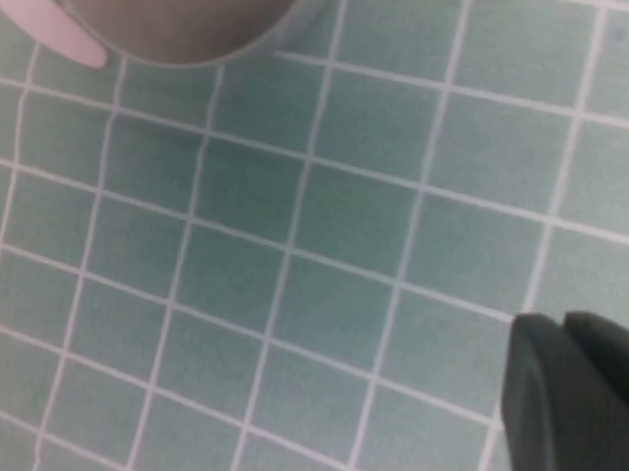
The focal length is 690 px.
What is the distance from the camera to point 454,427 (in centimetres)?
27.1

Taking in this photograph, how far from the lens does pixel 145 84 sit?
30.9 cm

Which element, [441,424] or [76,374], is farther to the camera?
[76,374]

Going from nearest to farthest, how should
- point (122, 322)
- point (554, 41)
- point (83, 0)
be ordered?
point (554, 41) → point (83, 0) → point (122, 322)

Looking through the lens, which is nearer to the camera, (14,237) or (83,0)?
(83,0)

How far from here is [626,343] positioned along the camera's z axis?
10.2 cm

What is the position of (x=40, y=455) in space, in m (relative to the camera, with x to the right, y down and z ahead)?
(-0.133, 0.107, 0.332)

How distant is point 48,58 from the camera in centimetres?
32.4

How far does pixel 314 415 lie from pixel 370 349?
3.8 centimetres

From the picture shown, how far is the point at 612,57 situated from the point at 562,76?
0.017 m

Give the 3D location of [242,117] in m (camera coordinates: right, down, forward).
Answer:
(-0.031, -0.051, 0.295)

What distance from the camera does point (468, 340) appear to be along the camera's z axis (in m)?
0.269

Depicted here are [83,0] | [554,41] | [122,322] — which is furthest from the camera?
[122,322]

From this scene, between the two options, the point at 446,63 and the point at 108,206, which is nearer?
the point at 446,63

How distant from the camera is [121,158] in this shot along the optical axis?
314 mm

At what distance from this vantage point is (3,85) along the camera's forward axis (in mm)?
332

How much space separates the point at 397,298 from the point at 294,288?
0.044 metres

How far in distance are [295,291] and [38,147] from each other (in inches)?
5.74

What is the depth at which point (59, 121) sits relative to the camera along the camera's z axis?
1.060 feet

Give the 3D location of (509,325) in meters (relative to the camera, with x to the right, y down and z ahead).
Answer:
(0.073, 0.034, 0.264)

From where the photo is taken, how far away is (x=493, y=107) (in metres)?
0.264

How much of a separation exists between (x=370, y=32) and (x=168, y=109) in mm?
95

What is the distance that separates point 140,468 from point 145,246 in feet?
0.334
